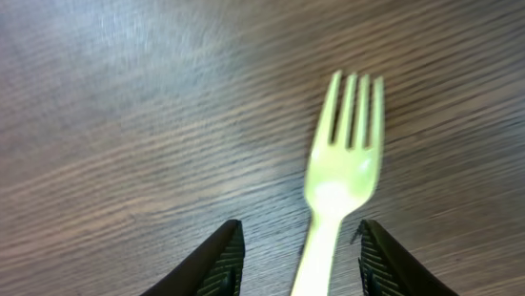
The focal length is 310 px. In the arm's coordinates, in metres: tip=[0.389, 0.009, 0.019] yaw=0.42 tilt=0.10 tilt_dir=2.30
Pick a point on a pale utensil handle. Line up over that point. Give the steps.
Pale utensil handle: pixel (324, 247)
Going straight down, the gripper lands at: (304, 188)
Offset right in the picture ≈ 0.008 m
Offset up in the picture ≈ -0.030 m
Picture right, in the arm's axes = (cos(yaw), sin(yaw)) = (cos(0.42), sin(0.42)) = (0.913, 0.408)
Picture up, in the arm's axes = (-sin(yaw), cos(yaw)) = (-0.408, 0.913)
Move = offset right × picture right + offset up × picture up = 0.008 × (0.913, 0.408) + (-0.030) × (-0.408, 0.913) = (0.020, -0.024) m
Goal = tip + move = (0.389, 0.009) + (0.020, -0.024) = (0.409, -0.015) m
Length of the move = √(0.020² + (-0.024)²) = 0.031 m
Lined up to begin with (within 0.02 m)? 0.031 ≥ 0.02, so no
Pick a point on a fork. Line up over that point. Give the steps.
Fork: pixel (343, 171)
Going straight down, the gripper lands at: (304, 188)
Offset right in the picture ≈ 0.015 m
Offset up in the picture ≈ 0.009 m
Picture right, in the arm's axes = (cos(yaw), sin(yaw)) = (cos(0.42), sin(0.42)) = (0.913, 0.408)
Picture up, in the arm's axes = (-sin(yaw), cos(yaw)) = (-0.408, 0.913)
Move = offset right × picture right + offset up × picture up = 0.015 × (0.913, 0.408) + 0.009 × (-0.408, 0.913) = (0.010, 0.014) m
Goal = tip + move = (0.389, 0.009) + (0.010, 0.014) = (0.399, 0.023) m
Length of the move = √(0.010² + 0.014²) = 0.017 m
Lined up to begin with (within 0.02 m)? 0.017 < 0.02, so yes
